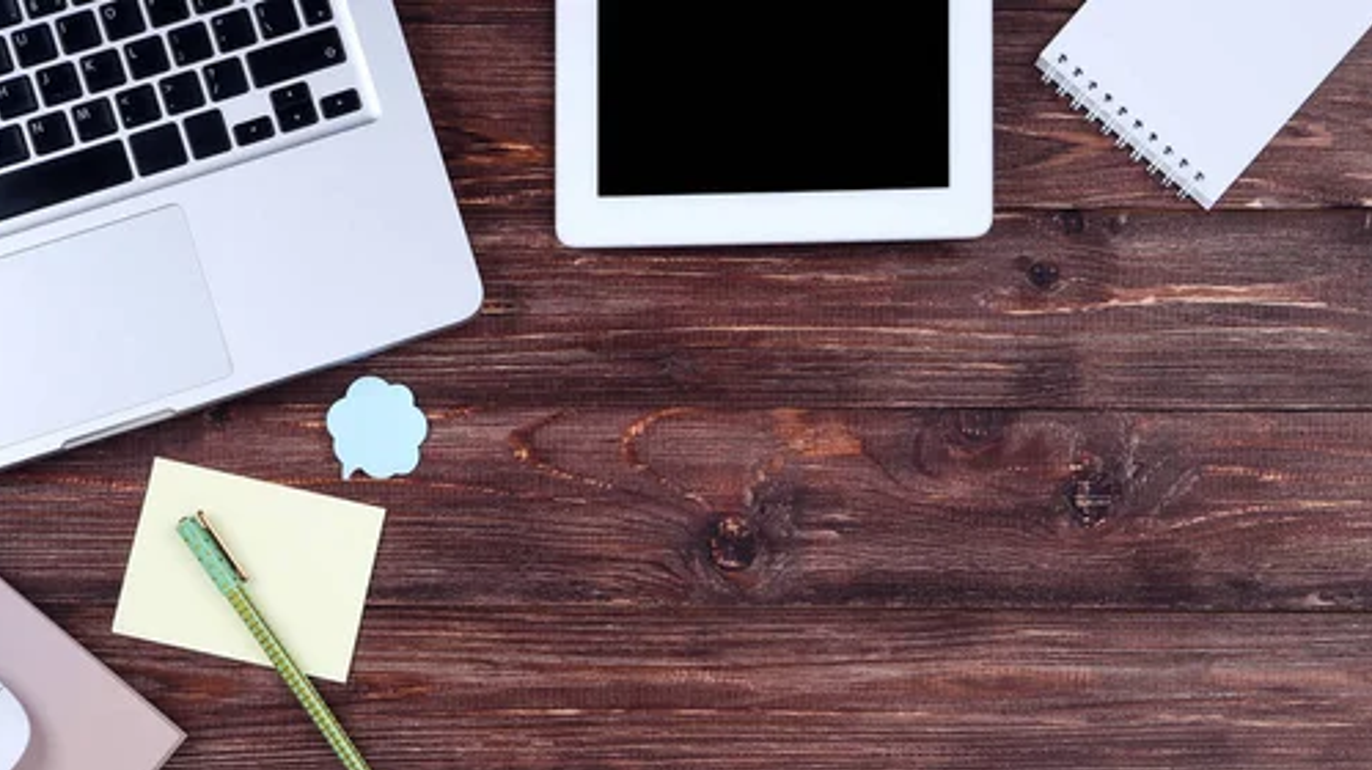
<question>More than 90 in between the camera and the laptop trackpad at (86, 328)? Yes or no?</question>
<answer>No.</answer>
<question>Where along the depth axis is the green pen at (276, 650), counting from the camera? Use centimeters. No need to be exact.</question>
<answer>94</answer>
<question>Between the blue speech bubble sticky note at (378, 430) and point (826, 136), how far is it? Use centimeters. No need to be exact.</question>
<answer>22</answer>
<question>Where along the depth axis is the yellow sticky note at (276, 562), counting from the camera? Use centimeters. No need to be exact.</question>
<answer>95</answer>
